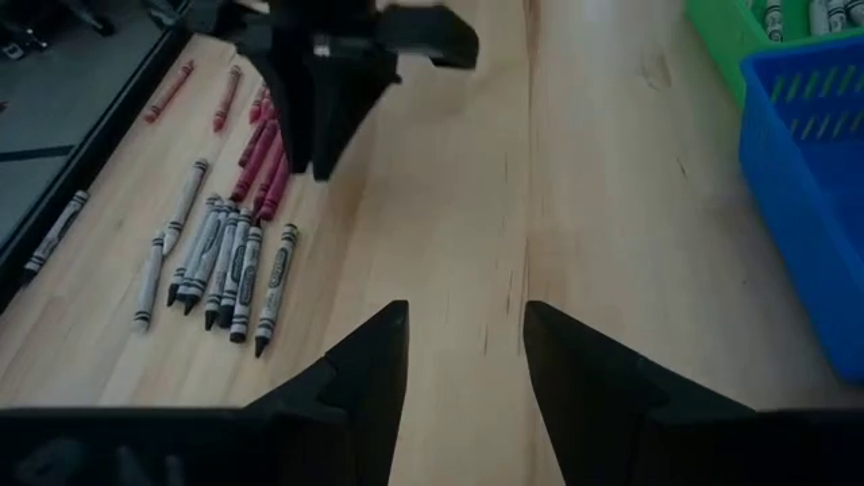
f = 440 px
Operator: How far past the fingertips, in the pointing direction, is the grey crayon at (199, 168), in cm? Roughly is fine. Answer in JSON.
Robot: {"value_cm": 26}
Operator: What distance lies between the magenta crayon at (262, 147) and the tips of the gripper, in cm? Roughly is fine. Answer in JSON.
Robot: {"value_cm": 30}
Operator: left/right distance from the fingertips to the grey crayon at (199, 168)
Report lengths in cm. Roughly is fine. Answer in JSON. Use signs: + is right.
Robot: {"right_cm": -20}
